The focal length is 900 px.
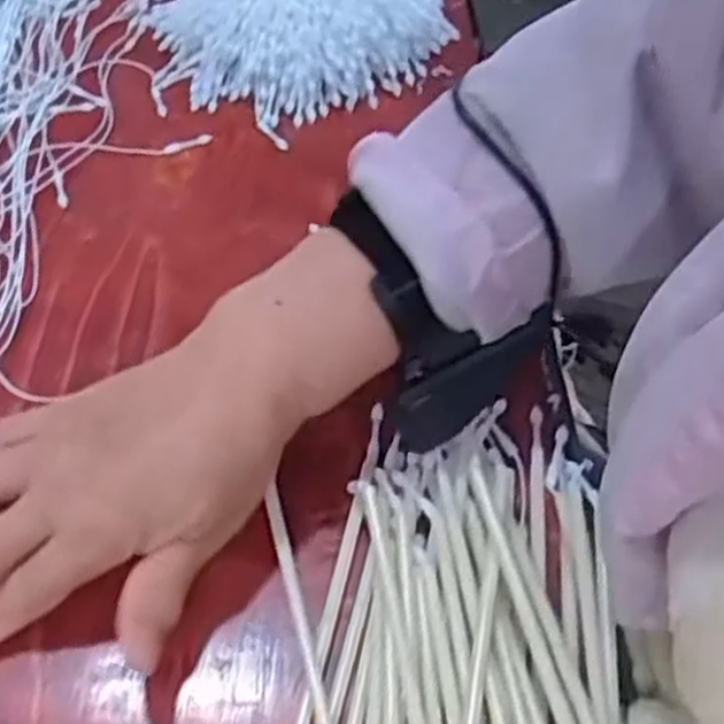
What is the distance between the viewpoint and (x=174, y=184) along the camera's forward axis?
1.731 ft

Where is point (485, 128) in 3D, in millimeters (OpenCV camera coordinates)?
(47, -91, 350)

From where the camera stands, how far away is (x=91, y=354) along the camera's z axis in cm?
44.9

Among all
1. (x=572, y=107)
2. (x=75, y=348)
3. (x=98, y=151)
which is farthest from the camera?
(x=98, y=151)

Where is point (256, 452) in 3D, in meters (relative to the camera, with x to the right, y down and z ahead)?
(-0.041, 0.034, 0.353)

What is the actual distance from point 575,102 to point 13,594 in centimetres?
28.4

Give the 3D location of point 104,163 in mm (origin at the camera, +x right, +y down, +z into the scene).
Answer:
(-160, -123, 537)

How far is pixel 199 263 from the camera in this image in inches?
19.31

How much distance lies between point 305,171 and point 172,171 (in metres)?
0.081

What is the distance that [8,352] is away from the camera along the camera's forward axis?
448 millimetres

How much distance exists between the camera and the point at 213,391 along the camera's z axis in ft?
1.136

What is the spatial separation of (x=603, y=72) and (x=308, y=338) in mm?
146

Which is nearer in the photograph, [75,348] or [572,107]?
[572,107]

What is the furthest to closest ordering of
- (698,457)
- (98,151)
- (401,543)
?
(98,151), (401,543), (698,457)

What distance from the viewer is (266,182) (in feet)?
1.724

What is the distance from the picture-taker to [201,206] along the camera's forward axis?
51.8 centimetres

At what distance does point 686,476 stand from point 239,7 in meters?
0.438

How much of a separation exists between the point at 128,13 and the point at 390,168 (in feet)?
1.264

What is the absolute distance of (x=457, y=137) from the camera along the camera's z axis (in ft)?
1.150

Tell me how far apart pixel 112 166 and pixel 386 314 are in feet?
0.865

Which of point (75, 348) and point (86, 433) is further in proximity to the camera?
point (75, 348)

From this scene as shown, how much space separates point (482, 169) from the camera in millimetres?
345
